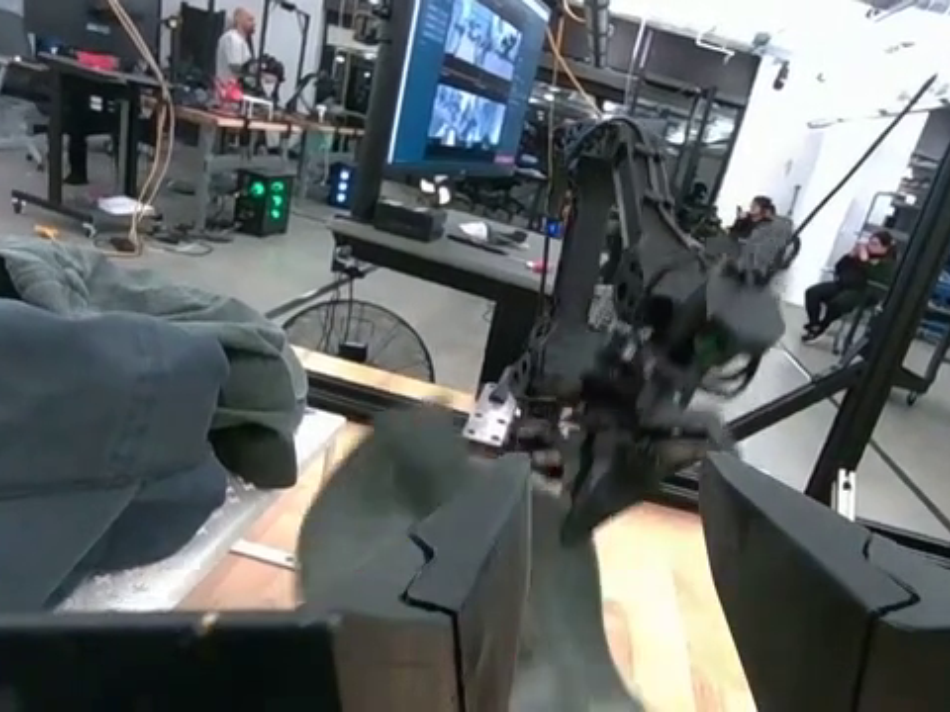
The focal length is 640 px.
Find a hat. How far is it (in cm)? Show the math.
Pixel: (66, 402)
Edges: (71, 319), (71, 572)
Apparent size = 572 - 319 = 253 px
Physical size ≈ 9.6 cm
Depth = focal length × physical size / apparent size = 640 × 9.6 / 253 = 24.3 cm
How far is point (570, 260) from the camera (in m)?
0.731
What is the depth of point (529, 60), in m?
1.614
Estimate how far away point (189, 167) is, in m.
4.546
